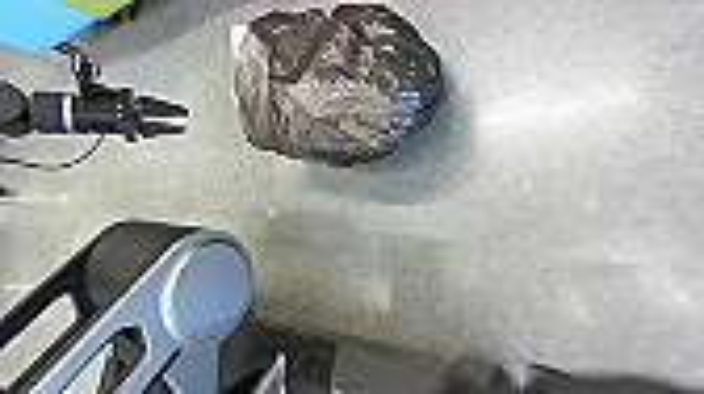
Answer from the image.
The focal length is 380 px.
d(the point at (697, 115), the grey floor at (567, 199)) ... 7.1 inches.
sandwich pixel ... Not visible.
